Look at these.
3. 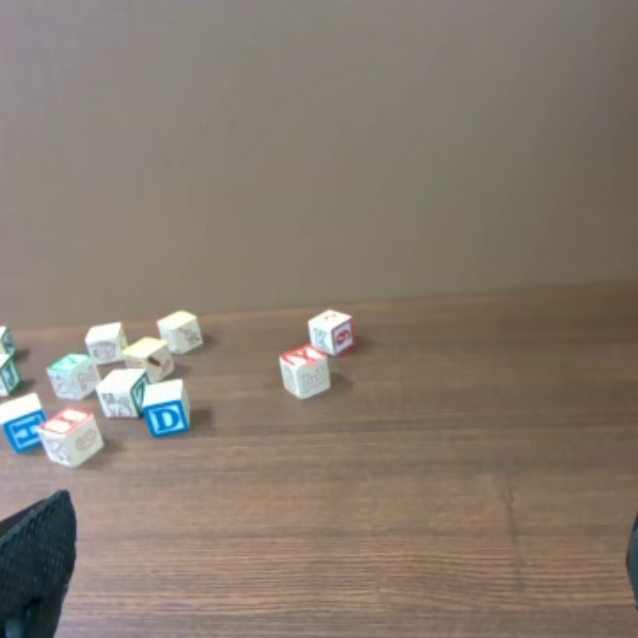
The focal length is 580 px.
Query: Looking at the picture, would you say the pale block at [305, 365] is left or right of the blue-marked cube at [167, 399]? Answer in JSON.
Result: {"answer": "right"}
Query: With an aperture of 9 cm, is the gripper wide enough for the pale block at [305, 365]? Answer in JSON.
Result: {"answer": true}
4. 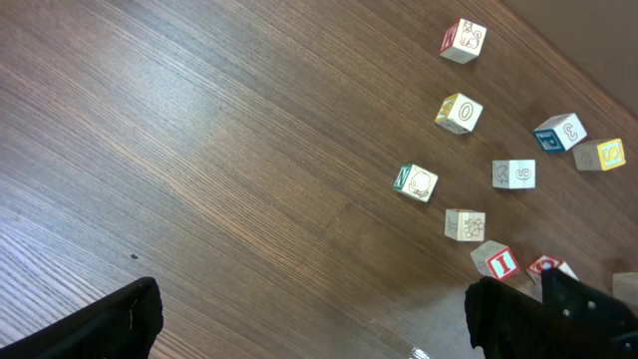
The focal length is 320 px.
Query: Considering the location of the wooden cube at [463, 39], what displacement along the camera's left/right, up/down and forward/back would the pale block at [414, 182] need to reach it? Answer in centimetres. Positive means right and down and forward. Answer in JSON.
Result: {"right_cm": 5.1, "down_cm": -14.7, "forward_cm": 0.1}
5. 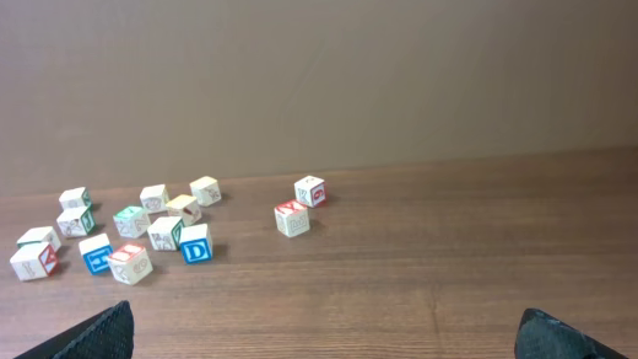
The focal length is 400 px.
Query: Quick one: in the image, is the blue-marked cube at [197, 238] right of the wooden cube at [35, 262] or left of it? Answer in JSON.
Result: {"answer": "right"}
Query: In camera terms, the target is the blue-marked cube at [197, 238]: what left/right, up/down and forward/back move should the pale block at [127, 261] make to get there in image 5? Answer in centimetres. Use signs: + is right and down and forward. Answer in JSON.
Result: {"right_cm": 6.5, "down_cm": -2.1, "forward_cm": 2.3}
